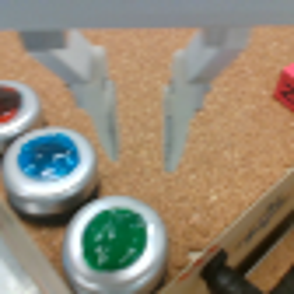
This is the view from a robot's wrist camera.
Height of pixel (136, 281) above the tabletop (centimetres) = 3.2
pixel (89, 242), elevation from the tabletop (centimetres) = 4.1
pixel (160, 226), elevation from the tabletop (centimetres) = 3.4
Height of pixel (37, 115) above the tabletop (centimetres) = 3.3
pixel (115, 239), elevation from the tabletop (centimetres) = 4.3
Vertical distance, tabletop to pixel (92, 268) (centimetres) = 3.7
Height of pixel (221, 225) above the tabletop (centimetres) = 0.0
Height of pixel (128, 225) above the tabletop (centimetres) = 4.3
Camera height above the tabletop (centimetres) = 25.4
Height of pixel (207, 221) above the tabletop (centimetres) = 0.0
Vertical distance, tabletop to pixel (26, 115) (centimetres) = 3.7
